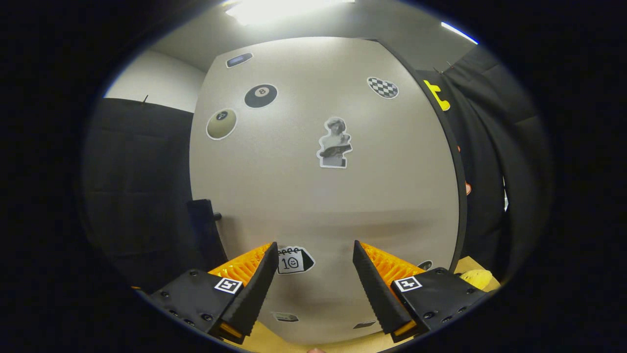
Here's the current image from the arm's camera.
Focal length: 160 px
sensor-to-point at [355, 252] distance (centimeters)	13.3
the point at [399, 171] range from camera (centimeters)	16.0
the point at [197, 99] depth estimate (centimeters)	14.4
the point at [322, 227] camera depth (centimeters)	15.1
